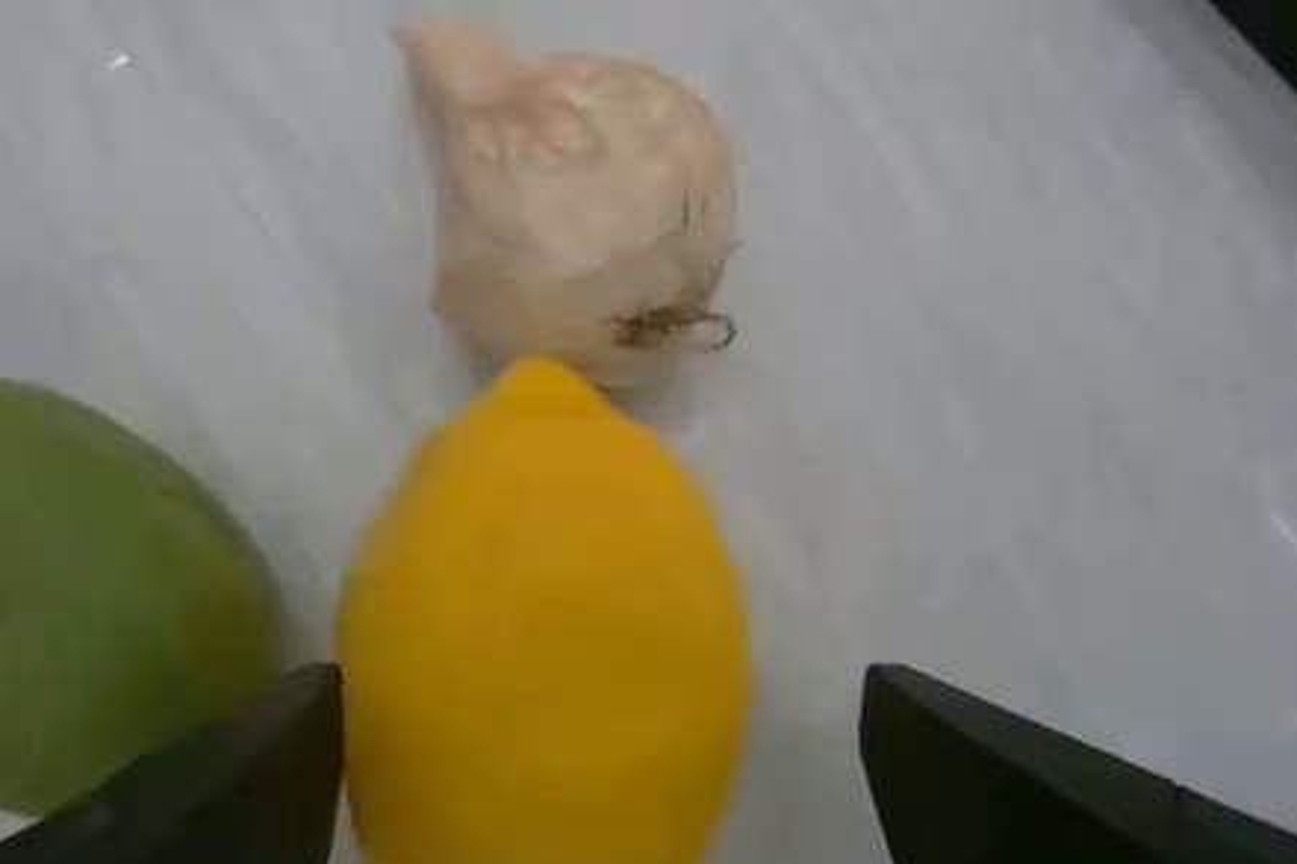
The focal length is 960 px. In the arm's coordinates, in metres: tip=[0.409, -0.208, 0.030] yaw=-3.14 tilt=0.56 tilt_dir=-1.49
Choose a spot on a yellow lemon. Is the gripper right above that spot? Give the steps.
Yellow lemon: at (546, 694)
Going straight down, the gripper lands at: (609, 697)
Gap right in the image ~ -0.007 m
Gap up in the image ~ 0.000 m
Image right, in the arm's axes = (cos(yaw), sin(yaw)) = (cos(-3.14), sin(-3.14)) = (-1.000, -0.002)
Image up, in the arm's axes = (-sin(yaw), cos(yaw)) = (0.002, -1.000)
Move = gap right * image right + gap up * image up = -0.007 * (-1.000, -0.002) + 0.000 * (0.002, -1.000) = (0.007, 0.000) m
New position = tip + move = (0.409, -0.208) + (0.007, 0.000) = (0.416, -0.208) m
Length of the move = sqrt(0.007**2 + 0.000**2) = 0.007 m
Lined up (within 0.02 m)? 0.007 < 0.02, so yes
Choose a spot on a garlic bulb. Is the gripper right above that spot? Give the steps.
Garlic bulb: at (561, 193)
Going straight down, the gripper lands at: (609, 697)
Gap right in the image ~ -0.005 m
Gap up in the image ~ 0.056 m
Image right, in the arm's axes = (cos(yaw), sin(yaw)) = (cos(-3.14), sin(-3.14)) = (-1.000, -0.002)
Image up, in the arm's axes = (-sin(yaw), cos(yaw)) = (0.002, -1.000)
Move = gap right * image right + gap up * image up = -0.005 * (-1.000, -0.002) + 0.056 * (0.002, -1.000) = (0.005, -0.056) m
New position = tip + move = (0.409, -0.208) + (0.005, -0.056) = (0.414, -0.264) m
Length of the move = sqrt(0.005**2 + (-0.056)**2) = 0.056 m
Lined up (within 0.02 m)? 0.056 >= 0.02, so no
